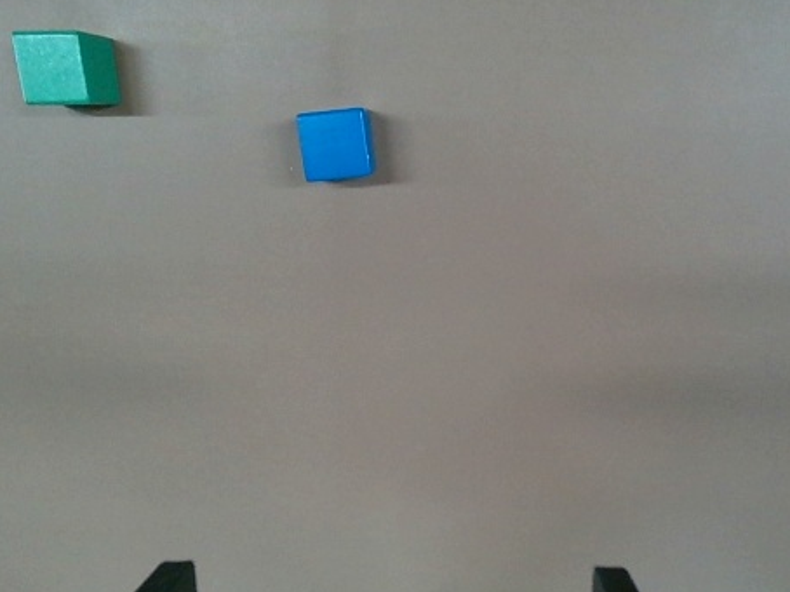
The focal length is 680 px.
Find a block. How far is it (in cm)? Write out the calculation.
Position in the image: (65, 65)
Edges: (66, 30), (66, 105)
Size in the image = 105 - 30 = 75 px
Physical size: about 5.1 cm
Distance from the camera = focal length * physical size / size in the image = 680 * 5.1 / 75 = 46.2 cm
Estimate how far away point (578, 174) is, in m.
0.55
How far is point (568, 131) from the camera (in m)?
0.54
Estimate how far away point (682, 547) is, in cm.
65.4
